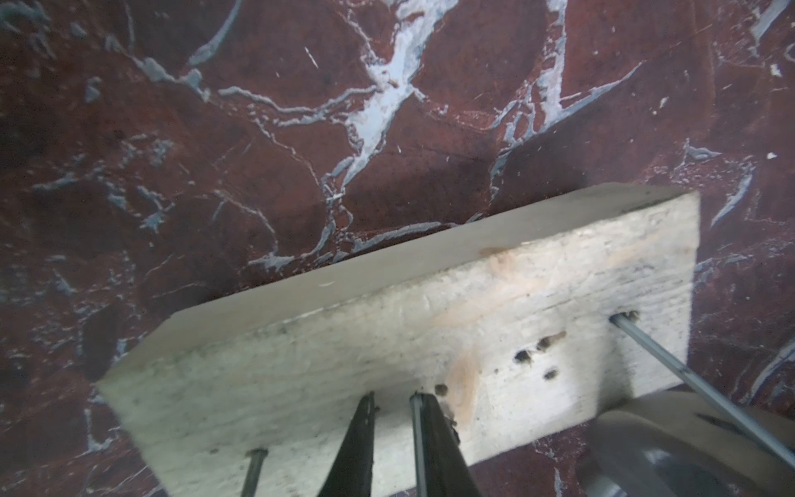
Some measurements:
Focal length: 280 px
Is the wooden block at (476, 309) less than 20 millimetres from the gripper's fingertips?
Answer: no
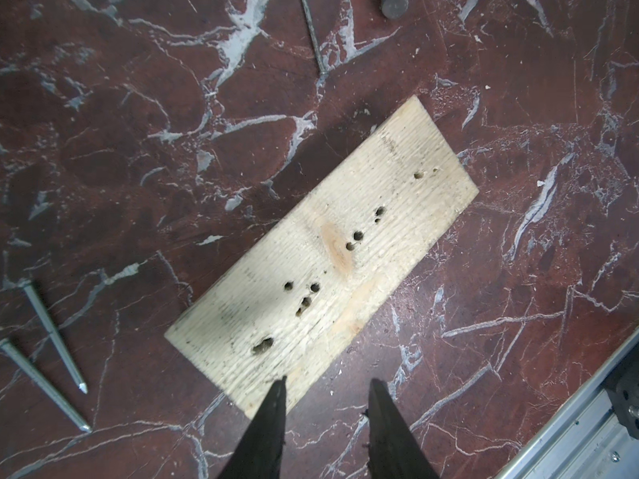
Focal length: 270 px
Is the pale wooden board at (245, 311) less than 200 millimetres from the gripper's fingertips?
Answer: yes
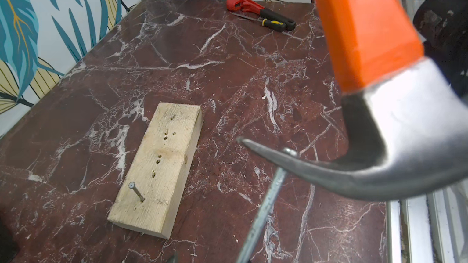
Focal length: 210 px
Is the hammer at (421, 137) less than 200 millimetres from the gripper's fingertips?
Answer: yes
